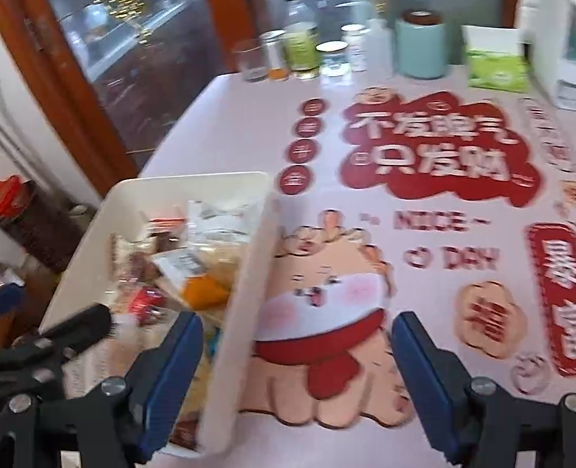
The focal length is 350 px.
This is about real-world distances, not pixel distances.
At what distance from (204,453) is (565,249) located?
465 mm

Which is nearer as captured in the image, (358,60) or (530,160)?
(530,160)

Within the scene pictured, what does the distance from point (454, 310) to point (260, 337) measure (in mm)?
213

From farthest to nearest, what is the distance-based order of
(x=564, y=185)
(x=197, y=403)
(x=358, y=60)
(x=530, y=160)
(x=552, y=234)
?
(x=358, y=60) → (x=530, y=160) → (x=564, y=185) → (x=552, y=234) → (x=197, y=403)

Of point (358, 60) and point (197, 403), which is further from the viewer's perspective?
point (358, 60)

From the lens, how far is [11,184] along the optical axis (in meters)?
1.008

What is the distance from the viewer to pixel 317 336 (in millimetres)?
353

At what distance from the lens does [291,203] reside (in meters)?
0.480

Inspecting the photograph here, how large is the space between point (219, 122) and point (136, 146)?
2.241 ft

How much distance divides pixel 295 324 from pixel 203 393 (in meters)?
0.125

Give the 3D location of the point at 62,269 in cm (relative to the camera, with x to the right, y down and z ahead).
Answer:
(-98.3, 16.0, 126.9)

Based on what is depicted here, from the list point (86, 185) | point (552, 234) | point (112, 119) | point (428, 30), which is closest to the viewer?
point (552, 234)

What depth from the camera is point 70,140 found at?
1098 mm

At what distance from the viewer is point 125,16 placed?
749 millimetres

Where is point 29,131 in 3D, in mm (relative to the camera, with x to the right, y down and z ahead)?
(-1087, -420, 1098)

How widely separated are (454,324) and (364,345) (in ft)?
0.324

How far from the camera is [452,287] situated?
0.352 meters

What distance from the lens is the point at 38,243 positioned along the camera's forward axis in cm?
114.5

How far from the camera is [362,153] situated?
20.33 inches

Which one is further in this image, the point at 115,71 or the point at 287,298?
the point at 115,71

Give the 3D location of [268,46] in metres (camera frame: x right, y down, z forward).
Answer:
(-0.044, -0.404, 0.665)

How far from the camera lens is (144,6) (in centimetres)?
72.3

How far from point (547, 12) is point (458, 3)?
0.215 m
